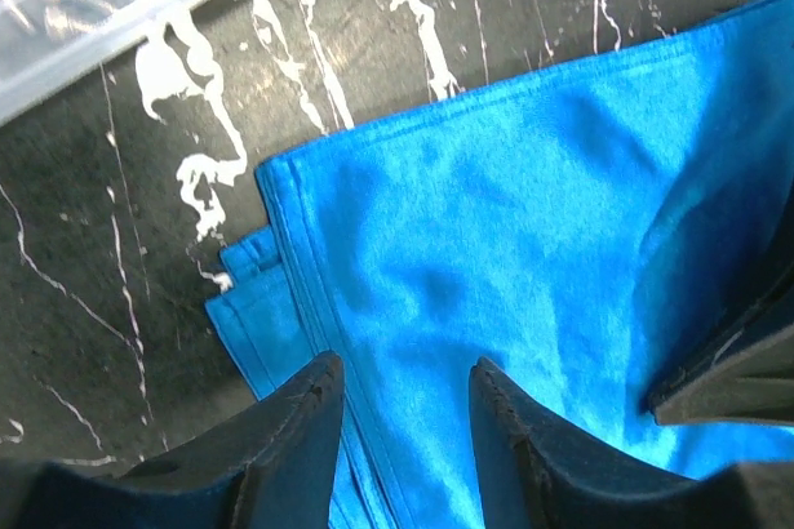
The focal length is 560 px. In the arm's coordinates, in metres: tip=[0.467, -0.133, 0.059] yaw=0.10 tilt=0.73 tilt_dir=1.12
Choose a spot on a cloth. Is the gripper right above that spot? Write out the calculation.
Cloth: at (529, 223)
Going straight down, the gripper lands at: (356, 324)
Offset right in the image ≈ 0.064 m
Offset up in the image ≈ 0.030 m
Image right, in the arm's axes = (cos(yaw), sin(yaw)) = (cos(0.10), sin(0.10)) = (0.995, 0.100)
Image up, in the arm's axes = (-sin(yaw), cos(yaw)) = (-0.100, 0.995)
Move = offset right * image right + offset up * image up = 0.064 * (0.995, 0.100) + 0.030 * (-0.100, 0.995) = (0.061, 0.036) m
Target = tip + move = (0.467, -0.133) + (0.061, 0.036) = (0.528, -0.097) m
Length of the move = sqrt(0.061^2 + 0.036^2) = 0.071 m
Lined up (within 0.02 m)? 0.071 >= 0.02, so no
